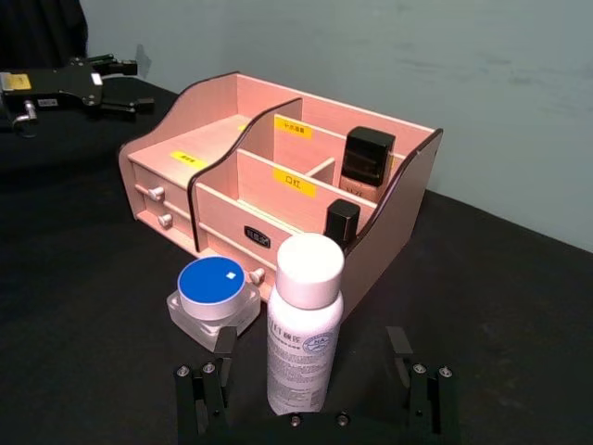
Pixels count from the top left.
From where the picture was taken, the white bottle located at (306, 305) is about 19 centimeters away.
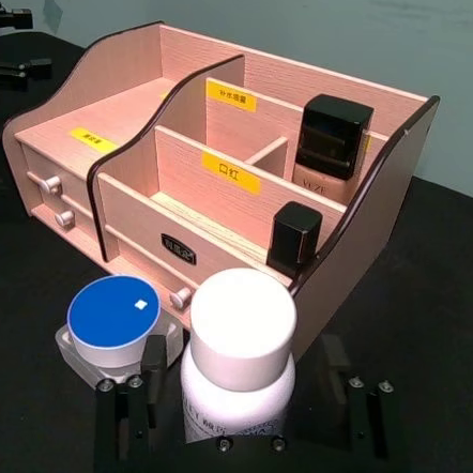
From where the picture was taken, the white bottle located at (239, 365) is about 13 centimeters away.
